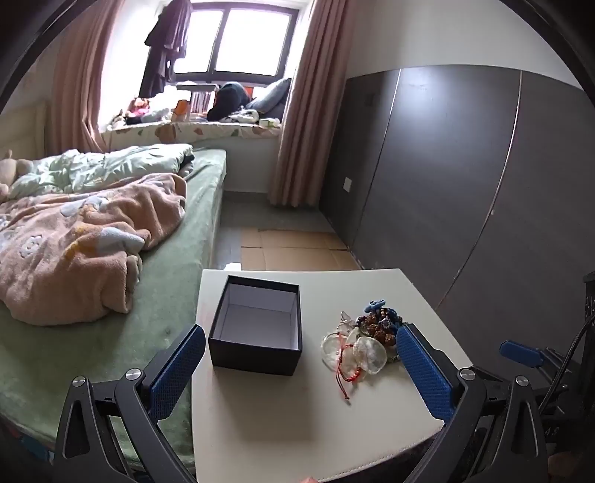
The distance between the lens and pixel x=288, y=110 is 136.2 cm.
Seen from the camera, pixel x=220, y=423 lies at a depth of 19.0 cm.
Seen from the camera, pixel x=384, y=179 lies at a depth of 110.6 cm.
